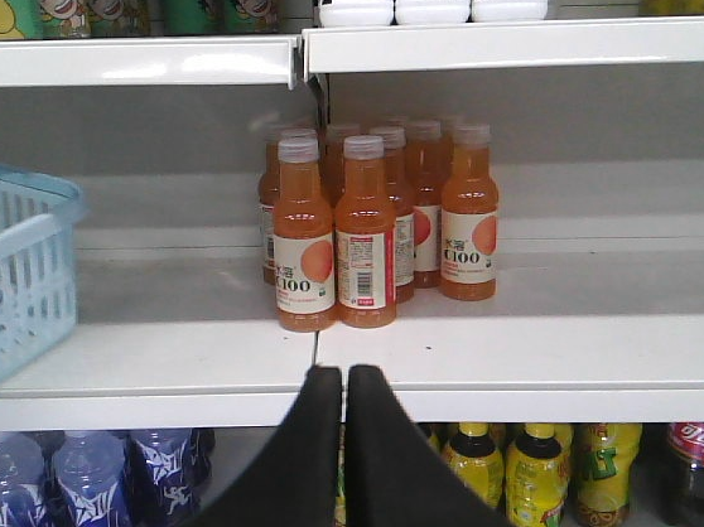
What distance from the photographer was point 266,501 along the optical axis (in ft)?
0.239

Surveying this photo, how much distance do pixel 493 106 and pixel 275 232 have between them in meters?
0.355

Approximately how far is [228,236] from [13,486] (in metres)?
0.390

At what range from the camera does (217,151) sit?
2.733 feet

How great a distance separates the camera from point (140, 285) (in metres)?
0.788

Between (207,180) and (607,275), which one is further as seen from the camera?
(207,180)

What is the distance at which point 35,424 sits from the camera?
55.6 centimetres

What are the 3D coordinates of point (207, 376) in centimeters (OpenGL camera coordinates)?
(-13.4, -10.5, -58.2)

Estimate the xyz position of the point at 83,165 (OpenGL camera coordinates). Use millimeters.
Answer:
(-360, 132, -840)

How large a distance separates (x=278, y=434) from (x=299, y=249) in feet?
1.761

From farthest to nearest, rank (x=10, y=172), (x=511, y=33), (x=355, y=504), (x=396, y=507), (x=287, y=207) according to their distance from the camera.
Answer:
(x=10, y=172) > (x=287, y=207) > (x=511, y=33) > (x=355, y=504) > (x=396, y=507)

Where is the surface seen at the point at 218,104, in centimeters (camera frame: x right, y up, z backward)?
(-17.3, 20.8, -81.1)

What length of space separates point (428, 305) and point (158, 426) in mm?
316

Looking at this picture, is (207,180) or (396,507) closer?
(396,507)

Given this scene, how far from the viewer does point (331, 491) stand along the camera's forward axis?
0.252 ft

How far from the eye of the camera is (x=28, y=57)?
0.445 metres

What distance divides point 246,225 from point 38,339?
0.327 metres

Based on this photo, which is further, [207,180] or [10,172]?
[207,180]

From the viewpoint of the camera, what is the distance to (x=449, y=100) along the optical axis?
0.810 meters

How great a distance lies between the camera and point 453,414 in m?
0.556

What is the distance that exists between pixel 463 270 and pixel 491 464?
0.689 feet

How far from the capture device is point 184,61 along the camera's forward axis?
0.450m

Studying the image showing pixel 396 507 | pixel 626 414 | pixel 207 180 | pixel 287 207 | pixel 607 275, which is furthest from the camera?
pixel 207 180
